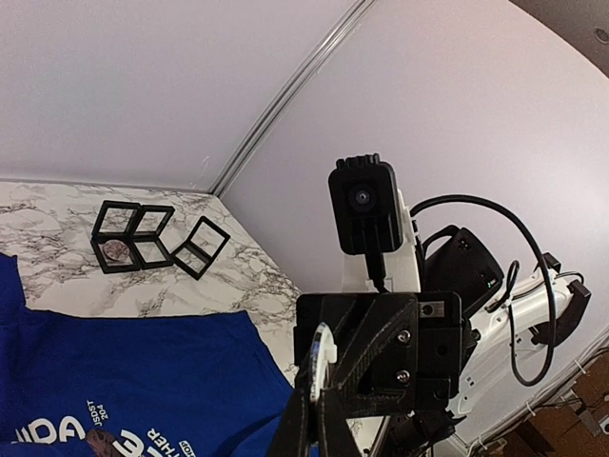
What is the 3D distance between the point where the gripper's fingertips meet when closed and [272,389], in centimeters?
41.6

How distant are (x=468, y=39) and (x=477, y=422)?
0.96 meters

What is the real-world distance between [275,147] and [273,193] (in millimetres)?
128

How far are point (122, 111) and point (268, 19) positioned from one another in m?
0.36

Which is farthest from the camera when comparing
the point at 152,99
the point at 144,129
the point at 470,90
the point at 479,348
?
the point at 470,90

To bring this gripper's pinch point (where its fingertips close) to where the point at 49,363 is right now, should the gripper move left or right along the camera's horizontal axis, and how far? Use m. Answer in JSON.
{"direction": "left", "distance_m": 0.283}

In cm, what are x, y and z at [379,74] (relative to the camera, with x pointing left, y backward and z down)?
(-17.2, -72.9, -40.1)

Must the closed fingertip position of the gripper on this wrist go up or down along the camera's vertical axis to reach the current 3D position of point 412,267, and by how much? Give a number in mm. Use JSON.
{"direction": "up", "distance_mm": 33}

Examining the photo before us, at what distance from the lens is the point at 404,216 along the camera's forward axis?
0.19 meters

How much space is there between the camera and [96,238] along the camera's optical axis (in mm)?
429

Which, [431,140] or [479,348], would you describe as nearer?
[479,348]

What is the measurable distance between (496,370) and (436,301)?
1.209 feet

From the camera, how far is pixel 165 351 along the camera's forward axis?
38.3 centimetres

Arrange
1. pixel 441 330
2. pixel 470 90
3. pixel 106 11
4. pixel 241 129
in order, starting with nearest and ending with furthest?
pixel 441 330 < pixel 106 11 < pixel 470 90 < pixel 241 129

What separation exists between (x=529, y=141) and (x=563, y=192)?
142 millimetres

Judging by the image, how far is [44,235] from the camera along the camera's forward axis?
0.36 m

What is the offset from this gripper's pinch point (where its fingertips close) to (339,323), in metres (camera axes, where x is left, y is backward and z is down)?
(-0.013, -0.057, -0.010)

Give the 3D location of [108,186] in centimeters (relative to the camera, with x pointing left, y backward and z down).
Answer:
(41.9, -56.7, -10.0)

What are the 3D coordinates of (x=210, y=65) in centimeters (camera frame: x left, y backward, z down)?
(20.8, -58.2, -35.1)

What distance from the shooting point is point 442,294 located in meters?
0.17

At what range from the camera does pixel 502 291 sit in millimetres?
320

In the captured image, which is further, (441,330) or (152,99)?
(152,99)

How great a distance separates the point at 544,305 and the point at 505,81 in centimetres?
56.8

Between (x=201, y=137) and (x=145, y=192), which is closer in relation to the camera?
(x=145, y=192)

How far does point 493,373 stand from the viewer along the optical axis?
0.42 metres

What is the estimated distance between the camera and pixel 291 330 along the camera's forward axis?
2.075 feet

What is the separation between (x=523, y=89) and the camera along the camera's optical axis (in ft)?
1.94
